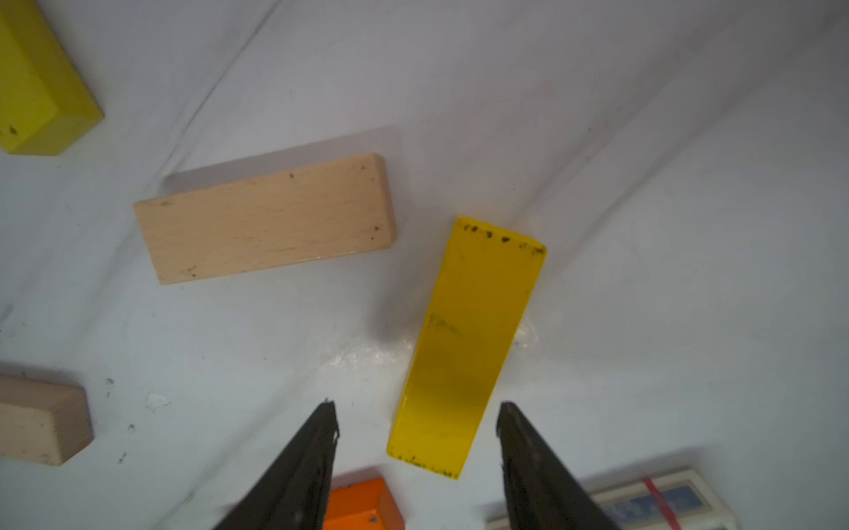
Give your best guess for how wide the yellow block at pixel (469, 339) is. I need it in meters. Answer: 0.030 m
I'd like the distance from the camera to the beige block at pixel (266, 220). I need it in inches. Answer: 4.0 in
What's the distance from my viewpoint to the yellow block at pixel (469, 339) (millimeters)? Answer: 100 mm
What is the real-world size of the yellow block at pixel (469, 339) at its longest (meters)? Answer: 0.088 m
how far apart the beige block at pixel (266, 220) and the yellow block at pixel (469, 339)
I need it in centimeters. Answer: 7.8 cm
